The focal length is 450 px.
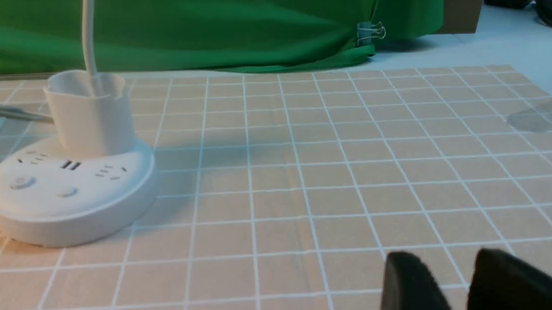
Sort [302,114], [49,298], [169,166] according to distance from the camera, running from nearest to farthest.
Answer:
[49,298]
[169,166]
[302,114]

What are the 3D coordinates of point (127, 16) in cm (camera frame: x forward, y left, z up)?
(60.2, 19.3, 18.1)

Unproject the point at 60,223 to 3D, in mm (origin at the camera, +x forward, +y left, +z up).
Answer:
(325, 153, -49)

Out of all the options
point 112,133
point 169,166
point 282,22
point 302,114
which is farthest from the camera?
point 282,22

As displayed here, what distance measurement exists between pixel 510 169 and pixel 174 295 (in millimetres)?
328

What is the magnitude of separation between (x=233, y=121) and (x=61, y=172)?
19.6cm

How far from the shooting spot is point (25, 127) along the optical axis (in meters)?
0.489

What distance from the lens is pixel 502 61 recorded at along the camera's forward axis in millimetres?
665

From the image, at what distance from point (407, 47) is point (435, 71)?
99 millimetres

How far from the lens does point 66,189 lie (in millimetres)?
345

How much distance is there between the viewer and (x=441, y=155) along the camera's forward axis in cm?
45.0

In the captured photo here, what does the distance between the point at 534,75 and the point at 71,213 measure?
1.964ft

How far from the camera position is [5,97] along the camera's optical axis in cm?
54.9

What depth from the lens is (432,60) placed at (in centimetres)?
66.8

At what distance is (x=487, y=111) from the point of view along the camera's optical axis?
0.530m

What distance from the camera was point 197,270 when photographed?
31.9 centimetres

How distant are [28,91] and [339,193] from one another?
1.345ft

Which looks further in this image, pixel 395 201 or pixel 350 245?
pixel 395 201

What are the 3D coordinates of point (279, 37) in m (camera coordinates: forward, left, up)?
(0.642, -0.005, 0.165)

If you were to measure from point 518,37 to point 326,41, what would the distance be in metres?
0.347

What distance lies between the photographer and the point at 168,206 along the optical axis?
0.380m

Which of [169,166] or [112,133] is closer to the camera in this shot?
[112,133]

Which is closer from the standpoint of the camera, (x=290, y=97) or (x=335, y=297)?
(x=335, y=297)
